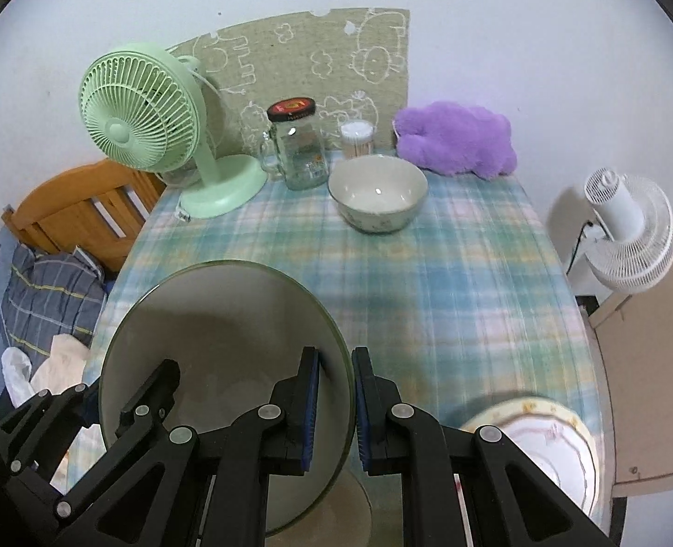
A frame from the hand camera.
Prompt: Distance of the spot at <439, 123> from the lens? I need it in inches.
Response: 16.0

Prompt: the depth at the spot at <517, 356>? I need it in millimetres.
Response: 265

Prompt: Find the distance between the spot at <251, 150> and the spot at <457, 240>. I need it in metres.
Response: 0.431

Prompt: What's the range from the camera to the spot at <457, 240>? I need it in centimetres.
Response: 36.7

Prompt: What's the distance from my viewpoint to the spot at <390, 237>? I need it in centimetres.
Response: 37.9

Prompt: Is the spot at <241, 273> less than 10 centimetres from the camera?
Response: no

